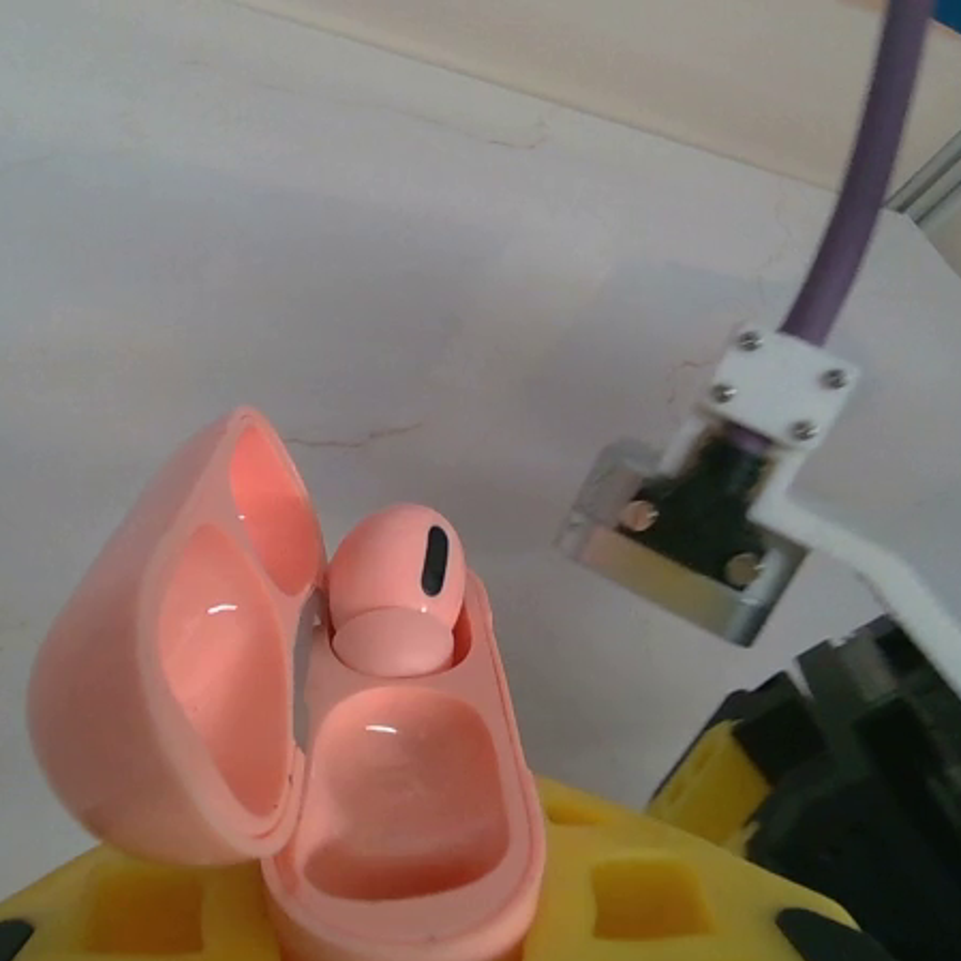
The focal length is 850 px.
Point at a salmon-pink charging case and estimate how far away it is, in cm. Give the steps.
Location: (397, 835)
Opposite edges: (95, 563), (535, 893)
Apparent size = √((535 − 95)² + (893 − 563)²) = 550 px
Physical size ≈ 4.1 cm
Distance = focal length × physical size ÷ apparent size = 850 × 4.1 ÷ 550 = 6.3 cm
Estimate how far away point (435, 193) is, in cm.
42.0
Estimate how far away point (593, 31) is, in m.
0.555
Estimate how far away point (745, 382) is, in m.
0.132
